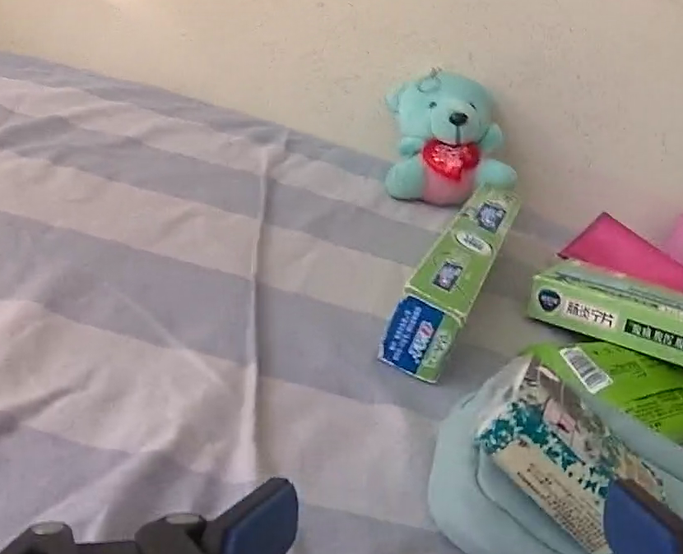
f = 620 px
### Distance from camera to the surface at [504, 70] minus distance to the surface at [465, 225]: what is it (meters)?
approximately 0.13 meters

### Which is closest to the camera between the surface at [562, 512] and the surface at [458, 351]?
the surface at [562, 512]

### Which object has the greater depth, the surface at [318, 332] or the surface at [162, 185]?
the surface at [162, 185]

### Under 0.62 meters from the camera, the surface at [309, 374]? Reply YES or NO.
YES

